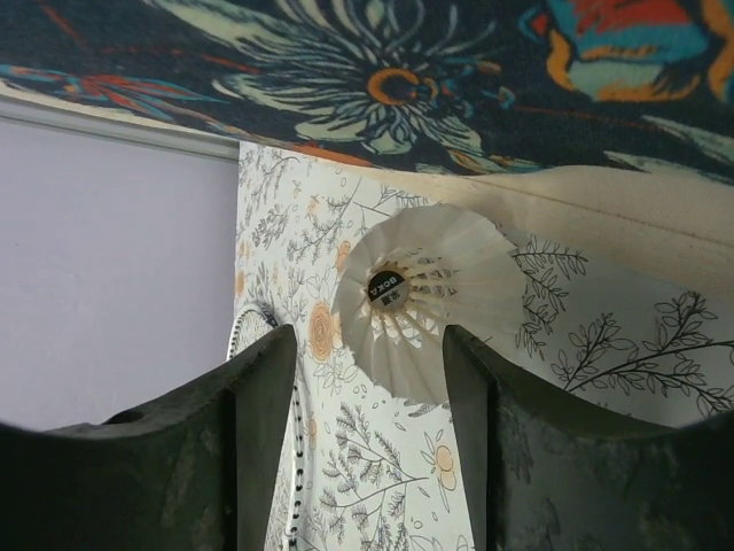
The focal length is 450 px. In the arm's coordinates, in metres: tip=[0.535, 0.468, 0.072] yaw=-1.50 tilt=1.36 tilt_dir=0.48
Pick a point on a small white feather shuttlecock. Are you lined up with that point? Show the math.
Small white feather shuttlecock: at (431, 269)
Where the gripper would land if it went straight down: (381, 339)
Gap right in the picture ≈ 0.010 m
Gap up in the picture ≈ 0.023 m
Picture right, in the arm's axes = (cos(yaw), sin(yaw)) = (cos(-1.50), sin(-1.50)) = (0.071, -0.997)
Picture up, in the arm's axes = (-sin(yaw), cos(yaw)) = (0.997, 0.071)
Move = gap right × picture right + gap up × picture up = 0.010 × (0.071, -0.997) + 0.023 × (0.997, 0.071) = (0.024, -0.008) m
New position = tip + move = (0.535, 0.468) + (0.024, -0.008) = (0.559, 0.460) m
Length of the move = √(0.024² + (-0.008)²) = 0.025 m
Lined up (within 0.02 m)? 0.025 ≥ 0.02, so no
